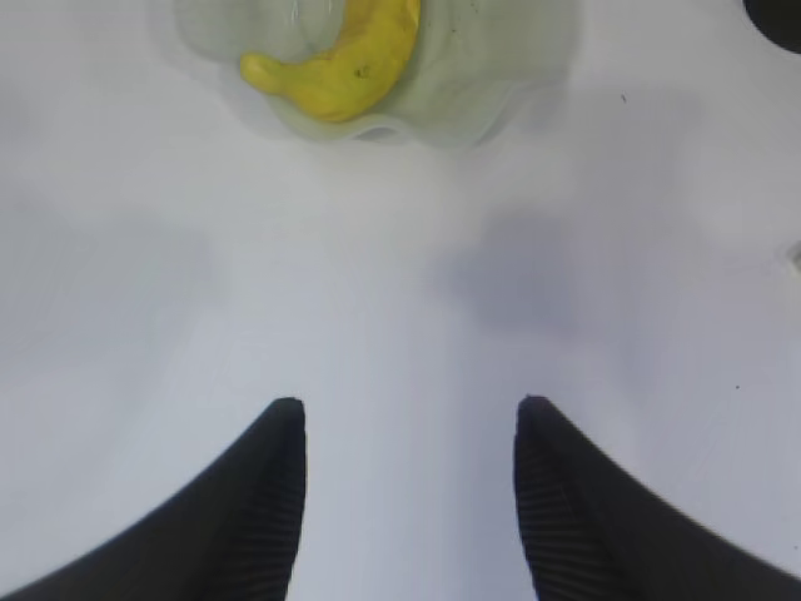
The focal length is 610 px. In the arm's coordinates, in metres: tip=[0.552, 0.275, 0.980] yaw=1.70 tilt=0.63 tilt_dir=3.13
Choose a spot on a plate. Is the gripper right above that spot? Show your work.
Plate: at (501, 75)
Going straight down, the gripper lands at: (363, 439)
Offset right in the picture ≈ 0.075 m
Offset up in the picture ≈ 0.209 m
Picture right, in the arm's axes = (cos(yaw), sin(yaw)) = (cos(1.70), sin(1.70)) = (-0.129, 0.992)
Picture up, in the arm's axes = (-sin(yaw), cos(yaw)) = (-0.992, -0.129)
Move = offset right · picture right + offset up · picture up = 0.075 · (-0.129, 0.992) + 0.209 · (-0.992, -0.129) = (-0.217, 0.047) m
New position = tip + move = (0.552, 0.275) + (-0.217, 0.047) = (0.335, 0.322) m
Length of the move = √((-0.217)² + 0.047²) = 0.222 m
Lined up (within 0.02 m)? 0.222 ≥ 0.02, so no
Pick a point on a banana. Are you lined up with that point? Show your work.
Banana: at (344, 56)
Going straight down, the gripper lands at: (363, 439)
Offset right in the picture ≈ -0.018 m
Offset up in the picture ≈ 0.182 m
Picture right, in the arm's axes = (cos(yaw), sin(yaw)) = (cos(1.70), sin(1.70)) = (-0.129, 0.992)
Picture up, in the arm's axes = (-sin(yaw), cos(yaw)) = (-0.992, -0.129)
Move = offset right · picture right + offset up · picture up = -0.018 · (-0.129, 0.992) + 0.182 · (-0.992, -0.129) = (-0.178, -0.041) m
New position = tip + move = (0.552, 0.275) + (-0.178, -0.041) = (0.374, 0.234) m
Length of the move = √((-0.178)² + (-0.041)²) = 0.183 m
Lined up (within 0.02 m)? 0.183 ≥ 0.02, so no
